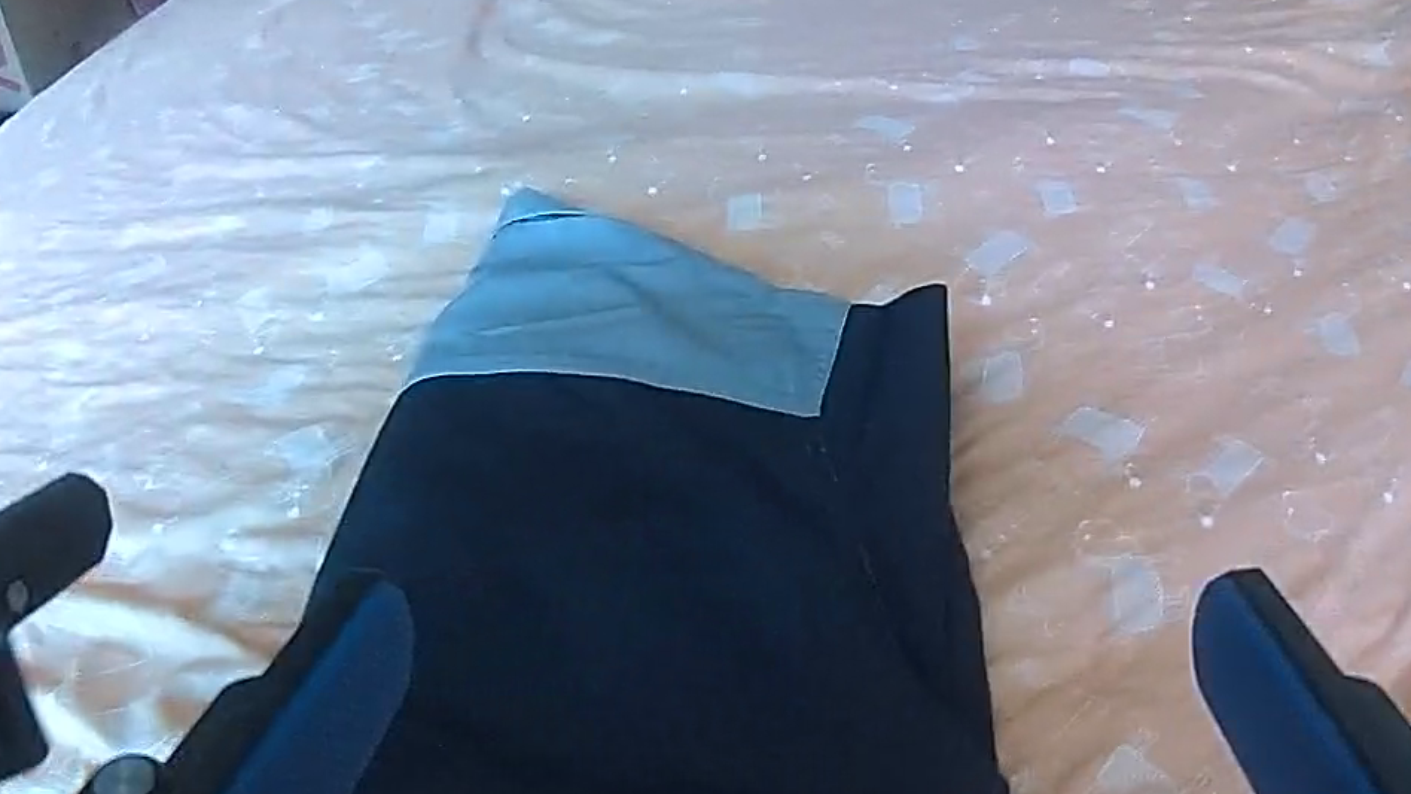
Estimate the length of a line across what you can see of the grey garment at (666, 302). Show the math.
True span ≈ 19.6 cm
Edge pixels: (464, 286), (845, 318)
Span in pixels = √((845 − 464)² + (318 − 286)²) = 382 px
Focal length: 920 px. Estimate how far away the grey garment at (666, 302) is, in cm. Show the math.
Distance = focal length × true span ÷ span in pixels = 920 × 19.6 ÷ 382 = 47.2 cm
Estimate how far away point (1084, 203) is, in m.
0.553
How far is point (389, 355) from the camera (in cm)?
46.9
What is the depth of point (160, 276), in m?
0.529
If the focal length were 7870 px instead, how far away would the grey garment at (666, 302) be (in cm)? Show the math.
Distance = focal length × true span ÷ span in pixels = 7870 × 19.6 ÷ 382 = 403.8 cm
